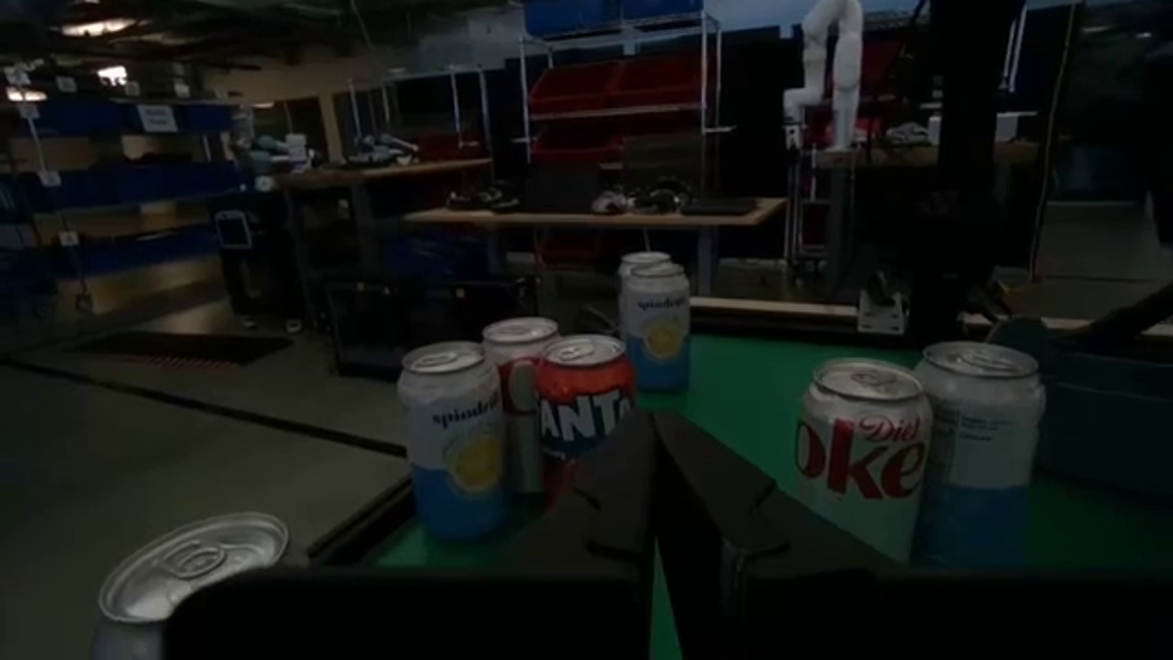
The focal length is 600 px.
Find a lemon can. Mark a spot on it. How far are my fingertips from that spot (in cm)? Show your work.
Where the fingertips would meet: at (645, 440), depth ≈ 11.0 cm
Lemon can: at (657, 340), depth ≈ 58.9 cm
Ahead = object depth - fingertip depth = 58.9 - 11.0 = 47.9 cm
Right of the fingertips ≈ 5.5 cm
Down from the fingertips ≈ -1.5 cm
Straight-line distance = √(ahead² + right² + down²) = √(47.9² + 5.5² + (-1.5)²) = 48.2 cm
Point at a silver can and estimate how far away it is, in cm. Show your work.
Position in the image: (519, 338)
Edges: (507, 480), (520, 318)
Span in pixels = √((520 - 507)² + (480 - 318)²) = 163 px
True span ≈ 11.6 cm
Distance from the camera = focal length × true span / span in pixels = 600 × 11.6 / 163 = 42.7 cm
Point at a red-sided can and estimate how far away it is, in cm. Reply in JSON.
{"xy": [583, 369], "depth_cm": 36.4}
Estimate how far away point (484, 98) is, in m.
4.218
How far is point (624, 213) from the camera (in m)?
2.664
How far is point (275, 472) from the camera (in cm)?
220.6
